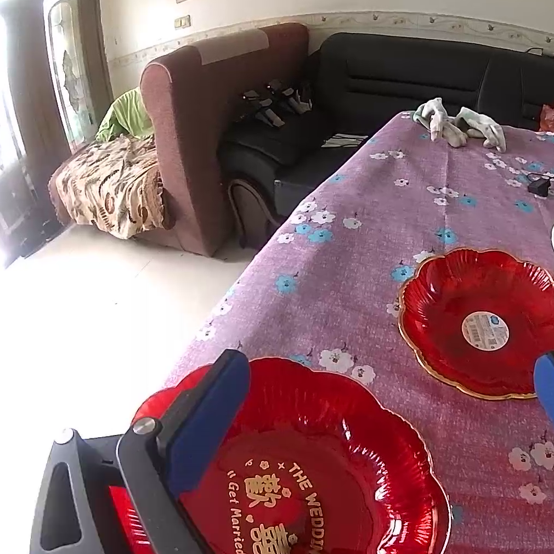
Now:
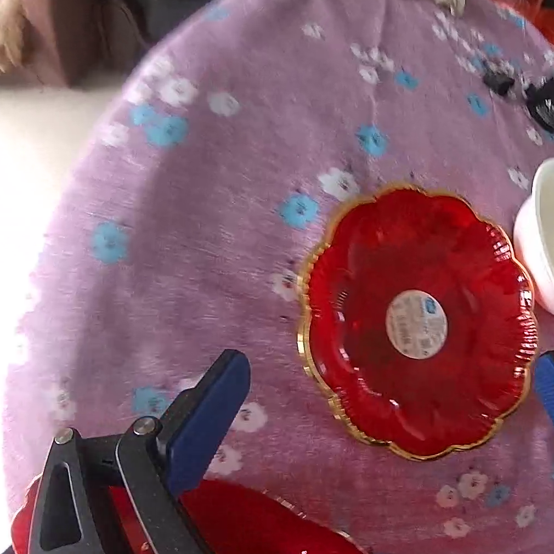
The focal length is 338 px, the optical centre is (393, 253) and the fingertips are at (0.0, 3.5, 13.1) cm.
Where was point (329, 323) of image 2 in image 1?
[420, 322]
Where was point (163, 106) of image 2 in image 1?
[315, 224]
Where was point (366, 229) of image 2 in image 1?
[440, 274]
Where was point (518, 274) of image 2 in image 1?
out of view
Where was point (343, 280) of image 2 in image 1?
[427, 301]
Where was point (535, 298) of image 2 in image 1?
out of view
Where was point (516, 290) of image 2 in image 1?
out of view
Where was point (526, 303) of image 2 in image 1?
out of view
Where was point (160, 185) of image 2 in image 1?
[317, 260]
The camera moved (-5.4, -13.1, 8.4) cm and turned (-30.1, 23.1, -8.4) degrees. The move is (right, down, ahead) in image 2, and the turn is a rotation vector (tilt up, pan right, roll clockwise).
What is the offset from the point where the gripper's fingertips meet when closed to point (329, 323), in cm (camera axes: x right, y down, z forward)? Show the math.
Same point in image 1: (420, 322)
Lens distortion: small
Without the rotation = (420, 322) rotated by (30.1, -23.1, 8.4) degrees = (278, 129)
Disparity in y = 129 - 323 = -194 px
Pixels from centre = 129 - 253 = -124 px
Depth = (focal length × move down - pixels from centre × move ahead) / disparity = (338 × (-13.1) - (-124) × 8.4) / (-194) = (-4427.8 - (-1041.6)) / (-194) = -3386.2 / (-194) = 17.5 cm
Right of the camera = (x - centre x) × depth / focal length = (329 - 393) × 17.5 / 338 = -3.3 cm
Down from the camera = (y - centre y) × depth / focal length = (323 - 253) × 17.5 / 338 = 3.6 cm
From the fingertips = (right, down, depth) - fingertips = (-3.3, 3.6, 17.5) - (0.0, 3.5, 13.1) = (-3.3, 0.1, 4.4) cm
Between the fingers? no
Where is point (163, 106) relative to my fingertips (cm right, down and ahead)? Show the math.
Same point in image 1: (315, 224)
Lens distortion: too large to triangulate
Depth by eye ≈ 16.1 cm
Right of the camera ≈ -14.4 cm
Down from the camera ≈ -9.2 cm
From the fingertips = (right, down, depth) - fingertips = (-14.4, -9.2, 16.1) - (0.0, 3.5, 13.1) = (-14.4, -12.7, 3.0) cm
Between the fingers? no
